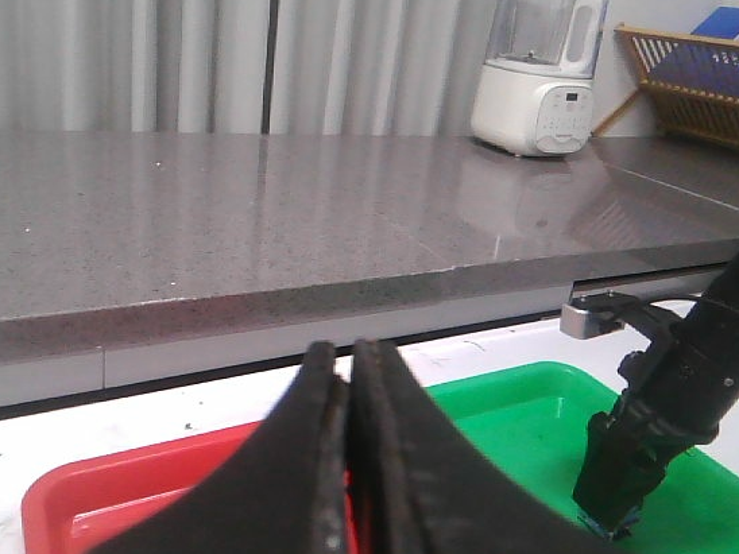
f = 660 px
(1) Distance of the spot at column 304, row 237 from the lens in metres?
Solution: 0.78 m
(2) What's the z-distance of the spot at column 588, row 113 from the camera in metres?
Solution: 1.33 m
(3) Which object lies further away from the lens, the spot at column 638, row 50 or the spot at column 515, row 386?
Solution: the spot at column 638, row 50
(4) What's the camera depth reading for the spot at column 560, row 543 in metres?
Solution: 0.06 m
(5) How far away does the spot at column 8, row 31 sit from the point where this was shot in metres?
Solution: 1.01 m
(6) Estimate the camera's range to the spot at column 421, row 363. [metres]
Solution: 0.74 m
